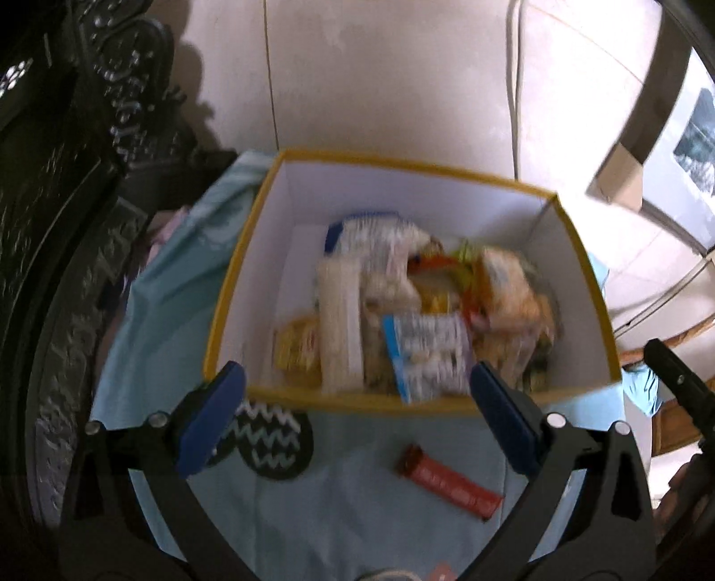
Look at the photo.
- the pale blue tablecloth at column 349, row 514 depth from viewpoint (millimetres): 190
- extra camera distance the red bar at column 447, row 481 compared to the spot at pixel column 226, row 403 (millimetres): 114
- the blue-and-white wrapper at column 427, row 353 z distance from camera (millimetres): 196
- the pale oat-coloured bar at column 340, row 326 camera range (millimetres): 191
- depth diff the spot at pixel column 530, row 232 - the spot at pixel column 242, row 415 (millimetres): 80
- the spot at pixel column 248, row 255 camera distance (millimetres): 202
